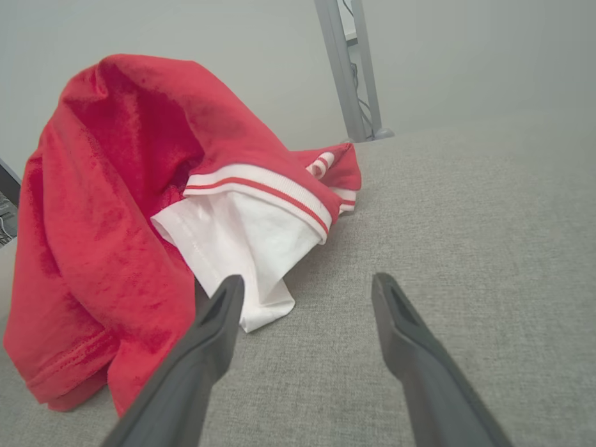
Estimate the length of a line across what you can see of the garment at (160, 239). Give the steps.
Real size ~ 21.2 cm
Edges: (73, 407), (235, 97)
Size in the image = sqrt((235 - 73)**2 + (407 - 97)**2) = 350 px
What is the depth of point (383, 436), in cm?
12.5
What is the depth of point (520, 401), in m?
0.119
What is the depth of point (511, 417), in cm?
11.6
